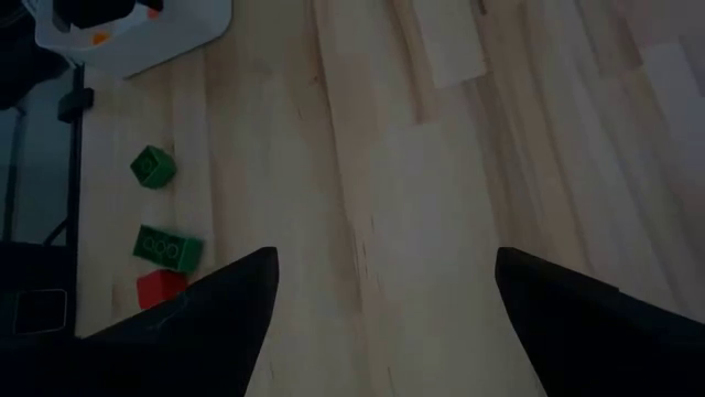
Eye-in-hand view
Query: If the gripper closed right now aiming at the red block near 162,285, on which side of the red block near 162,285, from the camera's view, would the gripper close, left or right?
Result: Right.
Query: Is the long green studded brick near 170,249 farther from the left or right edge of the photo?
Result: Right.
